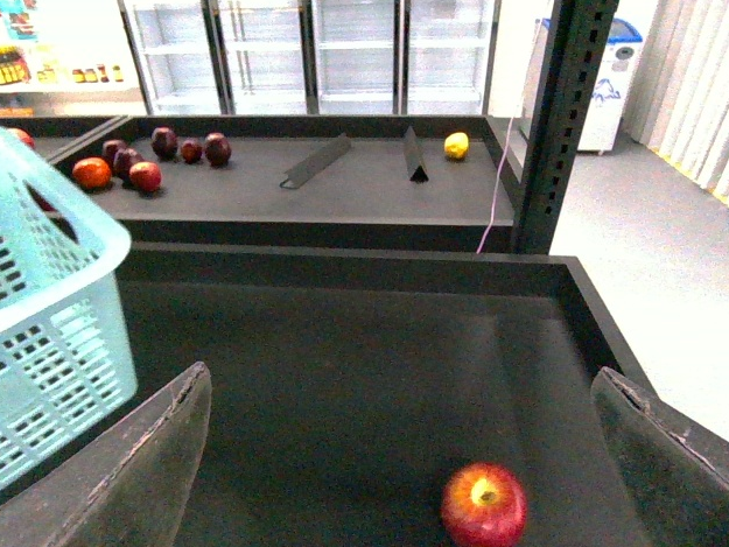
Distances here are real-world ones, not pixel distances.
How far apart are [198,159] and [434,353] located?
1.014 m

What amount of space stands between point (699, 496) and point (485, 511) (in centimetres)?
38.9

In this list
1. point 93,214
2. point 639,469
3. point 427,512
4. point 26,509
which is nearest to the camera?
point 26,509

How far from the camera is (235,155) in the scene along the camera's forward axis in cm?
140.2

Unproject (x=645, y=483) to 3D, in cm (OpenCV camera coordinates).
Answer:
(5.1, 3.8, 8.3)

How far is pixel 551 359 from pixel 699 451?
64.4 cm

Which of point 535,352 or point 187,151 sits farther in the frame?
point 187,151

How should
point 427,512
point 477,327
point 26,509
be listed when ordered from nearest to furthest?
point 26,509, point 427,512, point 477,327

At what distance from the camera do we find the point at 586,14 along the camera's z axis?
57.9 centimetres

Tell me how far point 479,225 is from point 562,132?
0.234m

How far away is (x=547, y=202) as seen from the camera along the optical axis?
2.419 ft

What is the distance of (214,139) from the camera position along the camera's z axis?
131.9cm

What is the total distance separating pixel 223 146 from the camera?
4.346 ft

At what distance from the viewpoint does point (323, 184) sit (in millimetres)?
1204

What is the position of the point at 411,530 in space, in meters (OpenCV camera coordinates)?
(0.047, 0.257, 0.459)

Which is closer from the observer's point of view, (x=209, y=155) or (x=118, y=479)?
(x=118, y=479)

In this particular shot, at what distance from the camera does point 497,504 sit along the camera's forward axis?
41.6 cm

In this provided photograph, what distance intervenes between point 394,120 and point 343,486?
4.030 feet

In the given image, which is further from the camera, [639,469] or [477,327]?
[477,327]

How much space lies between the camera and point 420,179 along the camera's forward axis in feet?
4.017

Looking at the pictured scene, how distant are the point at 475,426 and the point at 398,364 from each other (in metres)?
0.141

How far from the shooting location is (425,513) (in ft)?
1.556

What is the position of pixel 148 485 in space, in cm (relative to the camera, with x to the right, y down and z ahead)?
(-3.5, 3.5, 7.5)
